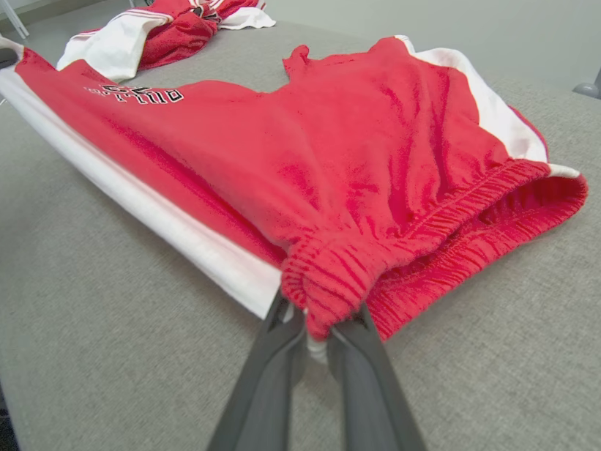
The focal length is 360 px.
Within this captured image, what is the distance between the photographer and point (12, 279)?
23.6 centimetres

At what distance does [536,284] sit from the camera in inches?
6.80

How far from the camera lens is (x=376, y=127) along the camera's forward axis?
0.209m

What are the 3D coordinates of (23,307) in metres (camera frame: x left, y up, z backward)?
(0.164, -0.049, -0.217)

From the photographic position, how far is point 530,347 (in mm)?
154

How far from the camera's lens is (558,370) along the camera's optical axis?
146mm

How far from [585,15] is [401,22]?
1.089 ft

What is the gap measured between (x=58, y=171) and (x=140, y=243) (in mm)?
143

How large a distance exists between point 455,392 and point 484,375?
15 mm

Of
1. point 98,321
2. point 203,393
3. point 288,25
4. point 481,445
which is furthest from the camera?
point 288,25

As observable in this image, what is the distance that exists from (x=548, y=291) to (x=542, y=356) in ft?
0.116

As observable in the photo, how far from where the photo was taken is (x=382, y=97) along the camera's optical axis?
0.227 metres

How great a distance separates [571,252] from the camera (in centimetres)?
18.3

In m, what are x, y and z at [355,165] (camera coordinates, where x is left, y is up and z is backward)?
(-0.029, 0.032, -0.188)

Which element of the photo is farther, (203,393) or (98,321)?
(98,321)

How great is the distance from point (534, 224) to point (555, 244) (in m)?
0.017

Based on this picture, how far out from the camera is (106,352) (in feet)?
0.609

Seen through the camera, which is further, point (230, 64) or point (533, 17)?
point (533, 17)

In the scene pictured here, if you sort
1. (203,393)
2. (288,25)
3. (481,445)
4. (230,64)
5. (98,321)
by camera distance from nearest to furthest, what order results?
(481,445), (203,393), (98,321), (230,64), (288,25)

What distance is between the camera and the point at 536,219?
18.4 centimetres

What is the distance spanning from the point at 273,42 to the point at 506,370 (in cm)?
44.5

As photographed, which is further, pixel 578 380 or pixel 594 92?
pixel 594 92

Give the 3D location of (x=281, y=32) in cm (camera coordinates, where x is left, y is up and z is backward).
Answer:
(2.6, 26.8, -49.4)
